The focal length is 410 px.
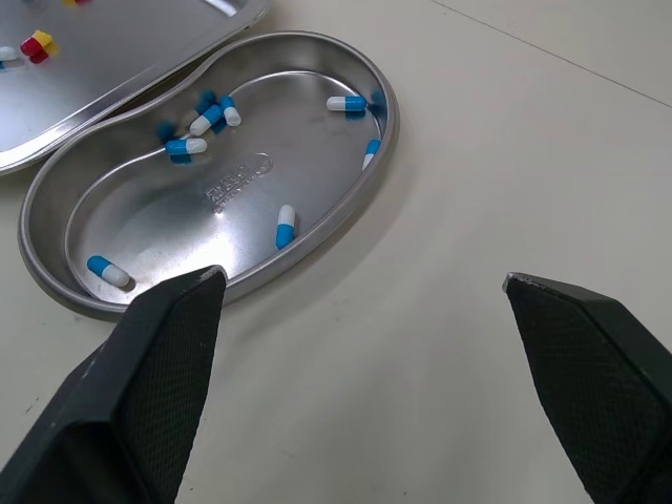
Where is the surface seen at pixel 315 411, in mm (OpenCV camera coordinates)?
(-8, 59, 155)

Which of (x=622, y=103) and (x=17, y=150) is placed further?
(x=622, y=103)

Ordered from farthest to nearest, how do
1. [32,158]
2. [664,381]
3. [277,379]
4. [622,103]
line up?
[622,103]
[32,158]
[277,379]
[664,381]

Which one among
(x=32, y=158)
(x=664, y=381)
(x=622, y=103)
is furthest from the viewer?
(x=622, y=103)

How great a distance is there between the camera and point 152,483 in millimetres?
62

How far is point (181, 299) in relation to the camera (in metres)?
0.074

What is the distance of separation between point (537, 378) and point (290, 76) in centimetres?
20.9

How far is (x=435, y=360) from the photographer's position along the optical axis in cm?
16.1

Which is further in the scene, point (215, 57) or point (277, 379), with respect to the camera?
point (215, 57)

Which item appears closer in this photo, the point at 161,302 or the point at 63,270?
the point at 161,302

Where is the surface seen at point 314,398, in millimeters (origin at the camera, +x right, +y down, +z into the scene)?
(-8, 55, 157)

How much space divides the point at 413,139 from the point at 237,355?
5.50 inches

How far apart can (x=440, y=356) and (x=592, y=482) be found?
0.092 m

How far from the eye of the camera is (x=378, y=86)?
0.212m

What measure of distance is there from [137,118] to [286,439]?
0.540 ft

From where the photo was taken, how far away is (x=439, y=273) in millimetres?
181

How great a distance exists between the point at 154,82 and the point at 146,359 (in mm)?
191

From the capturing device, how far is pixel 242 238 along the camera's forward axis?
0.190 m

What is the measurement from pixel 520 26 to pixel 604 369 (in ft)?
0.907

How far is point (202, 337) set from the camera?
8.3 cm

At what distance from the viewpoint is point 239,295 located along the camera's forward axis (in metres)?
0.169

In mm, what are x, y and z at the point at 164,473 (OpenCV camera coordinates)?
(-28, 35, 65)

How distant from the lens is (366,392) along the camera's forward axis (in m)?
0.158
